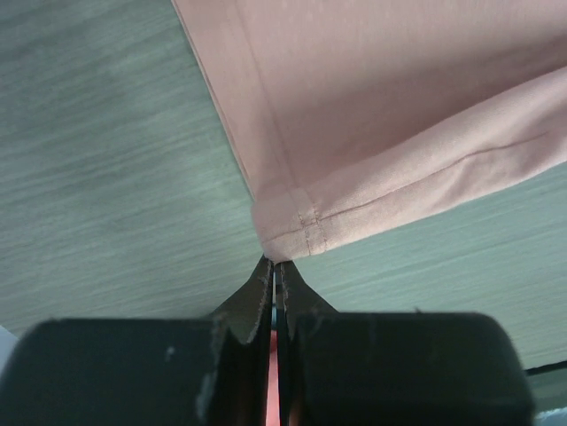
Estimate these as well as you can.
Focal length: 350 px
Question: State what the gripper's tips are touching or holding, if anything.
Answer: the corner of the pink cloth

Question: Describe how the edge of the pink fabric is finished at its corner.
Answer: hemmed with stitching

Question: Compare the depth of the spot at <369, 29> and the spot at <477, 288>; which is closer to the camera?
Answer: the spot at <369, 29>

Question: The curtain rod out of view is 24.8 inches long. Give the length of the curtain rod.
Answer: 24.8 inches

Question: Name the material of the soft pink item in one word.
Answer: fabric

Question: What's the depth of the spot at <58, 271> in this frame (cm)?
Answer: approximately 25.4 centimetres

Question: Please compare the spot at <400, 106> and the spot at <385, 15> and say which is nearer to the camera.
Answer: the spot at <385, 15>

